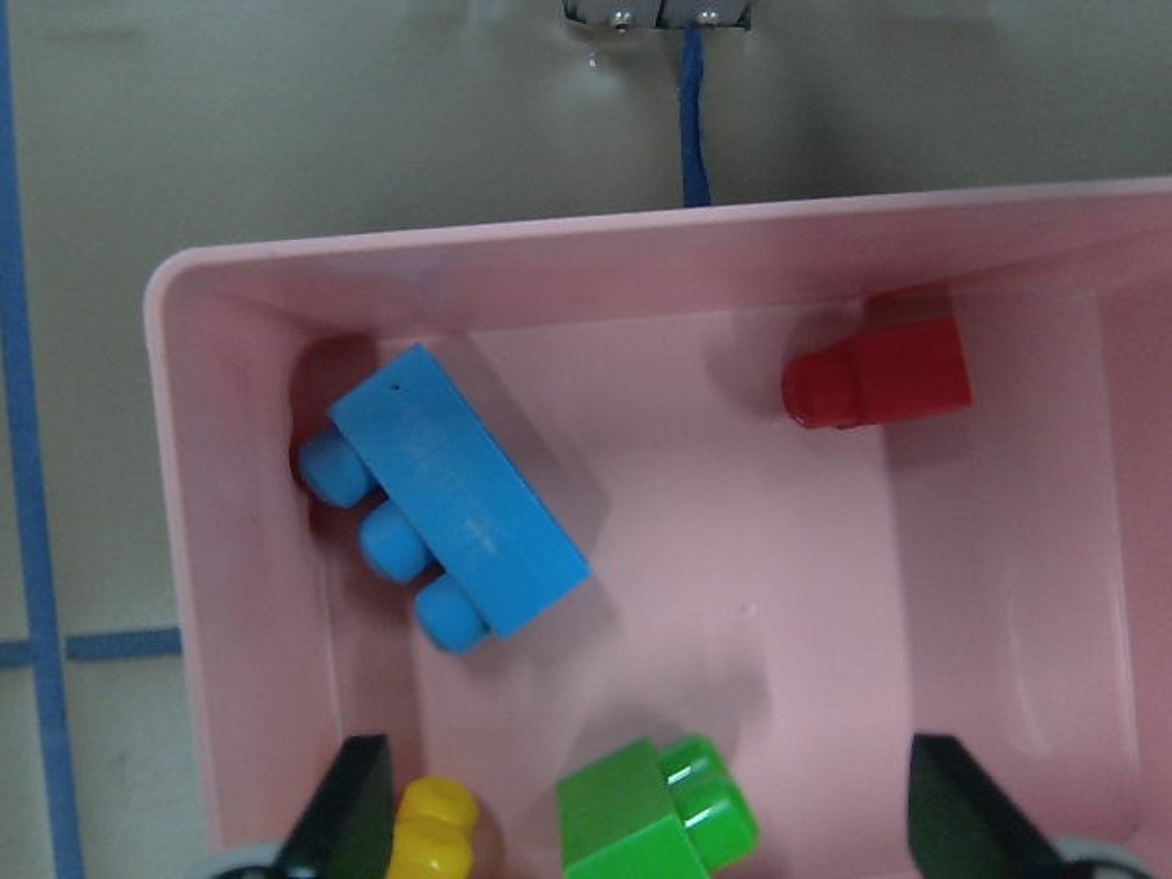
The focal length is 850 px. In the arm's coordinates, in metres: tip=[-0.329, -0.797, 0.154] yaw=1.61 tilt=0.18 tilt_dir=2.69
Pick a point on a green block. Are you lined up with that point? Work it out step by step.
Green block: at (649, 813)
Where the gripper would land: (594, 617)
Error right in the picture ≈ 0.011 m
Error up in the picture ≈ -0.050 m
Picture right, in the arm's axes = (cos(yaw), sin(yaw)) = (cos(1.61), sin(1.61)) = (-0.039, 0.999)
Picture up, in the arm's axes = (-sin(yaw), cos(yaw)) = (-0.999, -0.039)
Move = error right × picture right + error up × picture up = 0.011 × (-0.039, 0.999) + (-0.050) × (-0.999, -0.039) = (0.050, 0.013) m
Target = tip + move = (-0.329, -0.797) + (0.050, 0.013) = (-0.279, -0.784) m
Distance to move = √(0.050² + 0.013²) = 0.052 m
Lined up (within 0.02 m)? 0.052 ≥ 0.02, so no
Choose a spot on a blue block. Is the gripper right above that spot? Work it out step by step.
Blue block: at (409, 438)
Where the gripper would land: (594, 617)
Error right in the picture ≈ -0.061 m
Error up in the picture ≈ 0.065 m
Picture right, in the arm's axes = (cos(yaw), sin(yaw)) = (cos(1.61), sin(1.61)) = (-0.039, 0.999)
Picture up, in the arm's axes = (-sin(yaw), cos(yaw)) = (-0.999, -0.039)
Move = error right × picture right + error up × picture up = -0.061 × (-0.039, 0.999) + 0.065 × (-0.999, -0.039) = (-0.063, -0.063) m
Target = tip + move = (-0.329, -0.797) + (-0.063, -0.063) = (-0.392, -0.860) m
Distance to move = √((-0.063)² + (-0.063)²) = 0.089 m
Lined up (within 0.02 m)? 0.089 ≥ 0.02, so no
